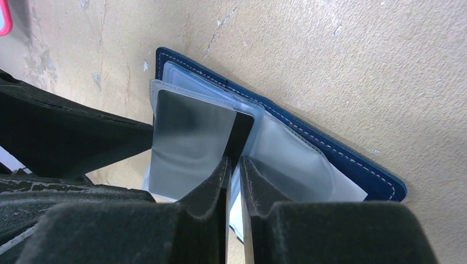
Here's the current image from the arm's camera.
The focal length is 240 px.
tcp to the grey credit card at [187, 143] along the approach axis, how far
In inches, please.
0.2 inches
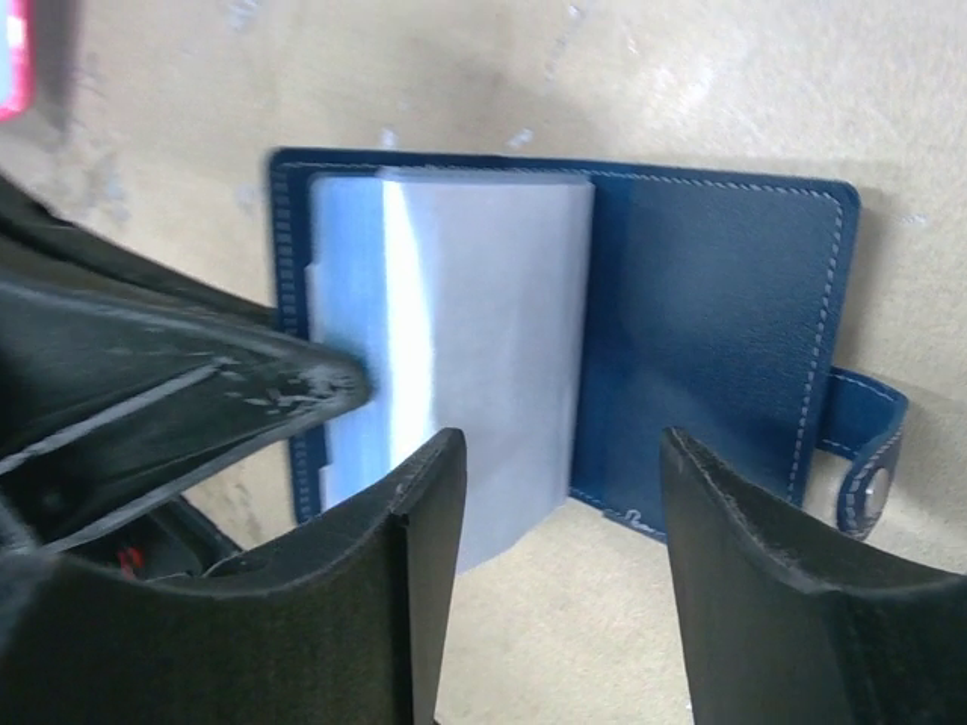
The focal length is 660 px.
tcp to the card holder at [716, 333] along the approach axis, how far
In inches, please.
1.1 inches
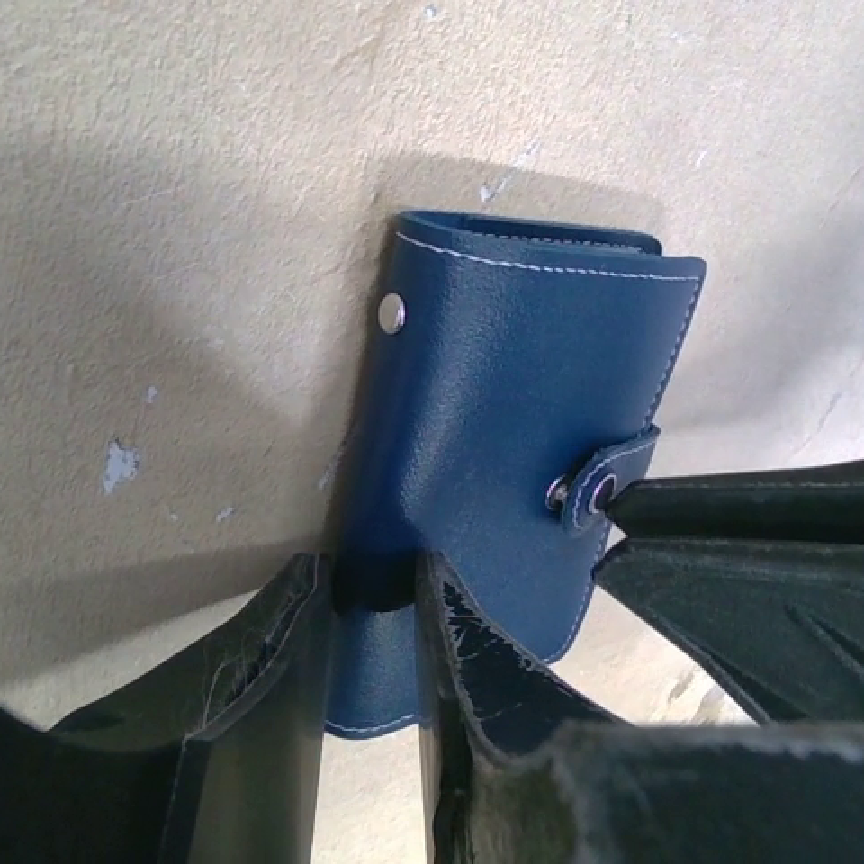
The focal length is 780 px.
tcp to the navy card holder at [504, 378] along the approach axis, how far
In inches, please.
0.8 inches
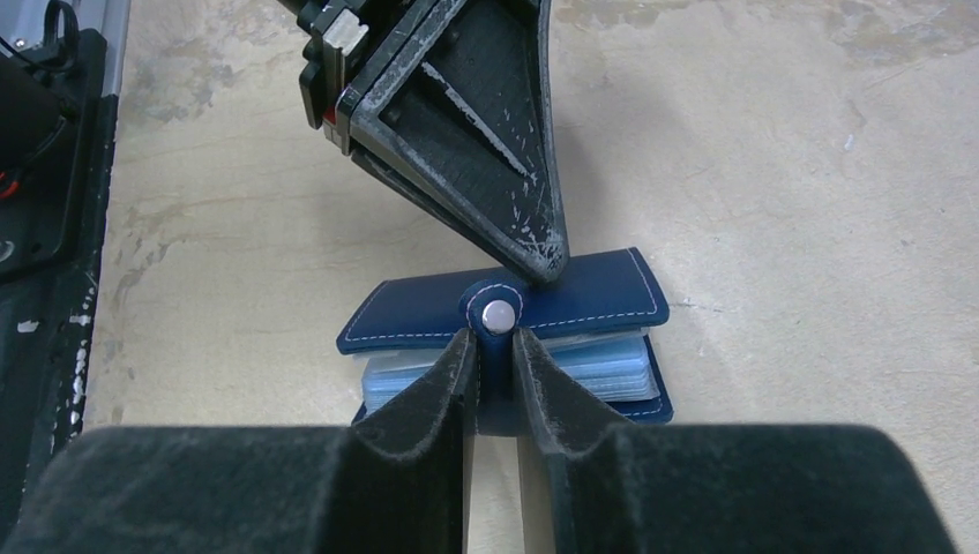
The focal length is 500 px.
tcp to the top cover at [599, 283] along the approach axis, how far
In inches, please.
1.1 inches
